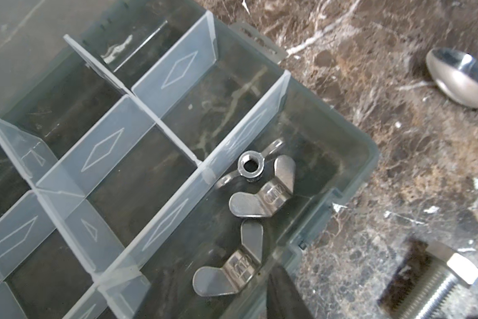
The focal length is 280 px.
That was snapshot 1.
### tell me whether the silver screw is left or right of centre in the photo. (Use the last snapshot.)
right

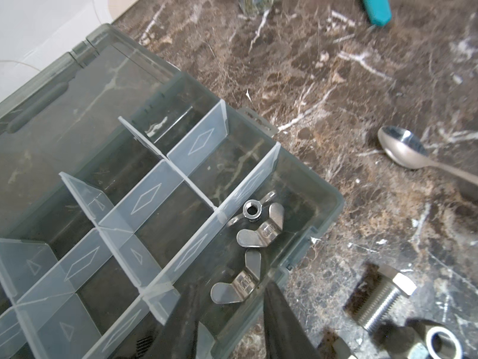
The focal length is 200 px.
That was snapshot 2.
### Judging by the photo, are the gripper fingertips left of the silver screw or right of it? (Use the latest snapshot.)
left

